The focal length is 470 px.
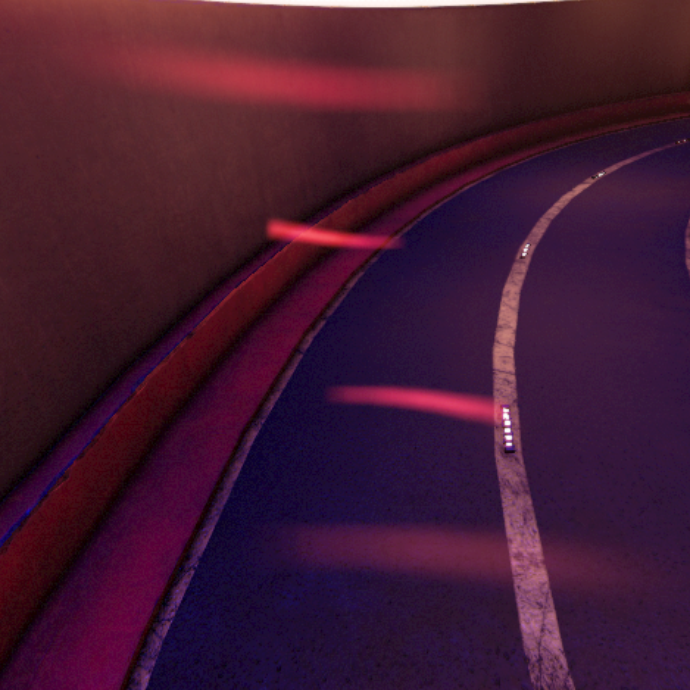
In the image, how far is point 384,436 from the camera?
9089 mm

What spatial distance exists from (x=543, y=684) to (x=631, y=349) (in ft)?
24.1

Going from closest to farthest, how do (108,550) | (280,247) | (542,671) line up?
(542,671), (108,550), (280,247)

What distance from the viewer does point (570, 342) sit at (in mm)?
10791

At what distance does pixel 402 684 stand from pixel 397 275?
1104cm

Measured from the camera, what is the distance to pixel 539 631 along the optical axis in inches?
236

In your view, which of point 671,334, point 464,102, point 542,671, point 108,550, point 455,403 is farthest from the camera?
point 464,102

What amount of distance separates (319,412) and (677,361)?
7.68 metres

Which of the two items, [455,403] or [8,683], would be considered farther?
[455,403]

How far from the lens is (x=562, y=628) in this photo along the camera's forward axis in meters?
5.97

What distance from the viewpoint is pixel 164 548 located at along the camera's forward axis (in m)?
7.60

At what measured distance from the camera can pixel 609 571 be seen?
6.44m

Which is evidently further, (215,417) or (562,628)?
(215,417)

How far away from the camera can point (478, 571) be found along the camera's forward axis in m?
6.71

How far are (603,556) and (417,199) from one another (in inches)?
685

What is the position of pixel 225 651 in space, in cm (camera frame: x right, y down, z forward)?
(-148, 382, 638)

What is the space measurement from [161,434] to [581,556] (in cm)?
769

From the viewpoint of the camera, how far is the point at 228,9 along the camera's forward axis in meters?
11.3

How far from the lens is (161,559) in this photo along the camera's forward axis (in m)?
7.43

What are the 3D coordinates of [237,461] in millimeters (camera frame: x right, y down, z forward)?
(-1962, 2108, 9077)

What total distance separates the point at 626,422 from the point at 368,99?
15613mm

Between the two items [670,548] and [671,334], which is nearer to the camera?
[670,548]

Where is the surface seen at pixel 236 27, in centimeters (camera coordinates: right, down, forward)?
(-280, -825, 1171)
